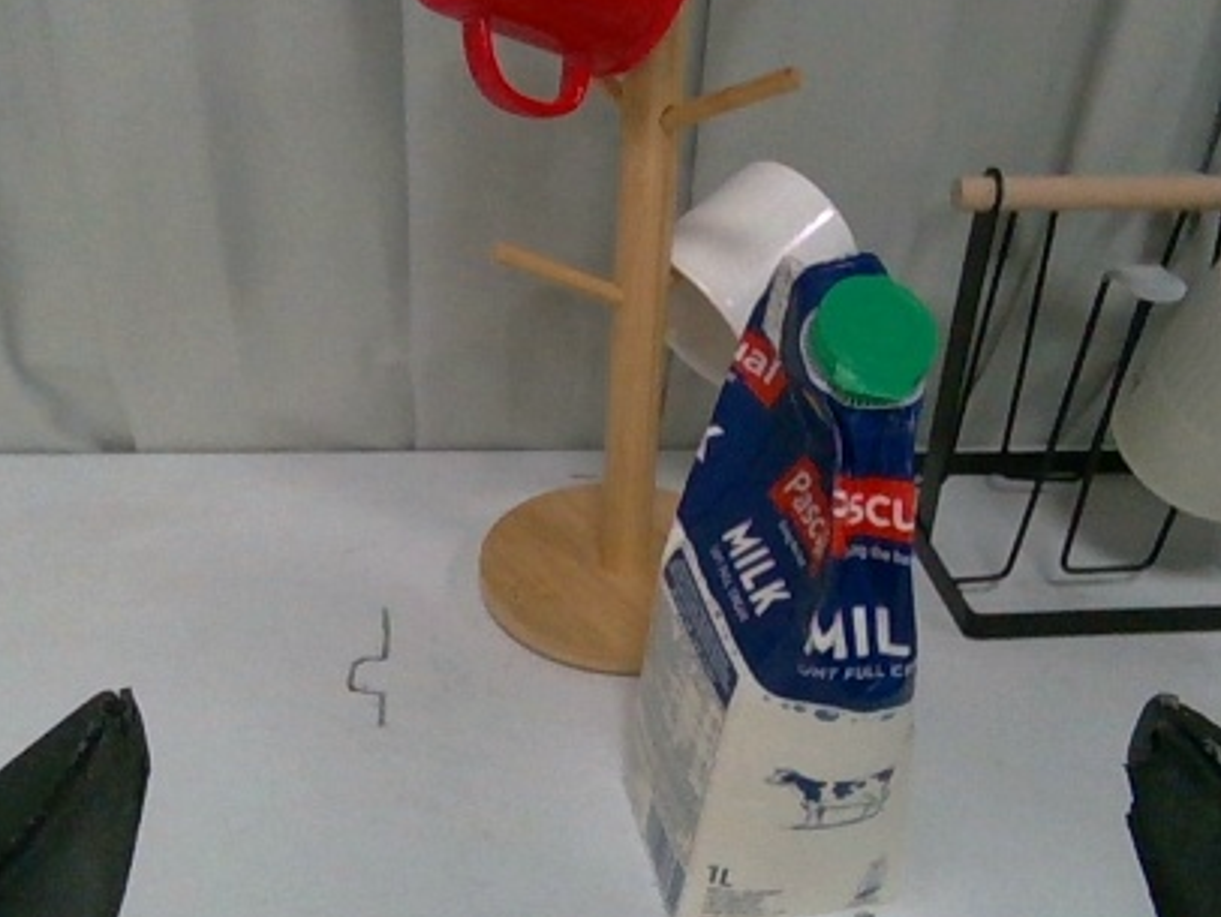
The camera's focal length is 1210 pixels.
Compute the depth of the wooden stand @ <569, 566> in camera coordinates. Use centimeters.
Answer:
About 51.3 cm from the camera.
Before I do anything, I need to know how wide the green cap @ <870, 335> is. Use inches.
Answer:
It's about 1.1 in across.
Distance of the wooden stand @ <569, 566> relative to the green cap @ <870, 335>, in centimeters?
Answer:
Approximately 25.3 cm.
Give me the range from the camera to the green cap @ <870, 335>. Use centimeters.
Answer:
27.8 cm.
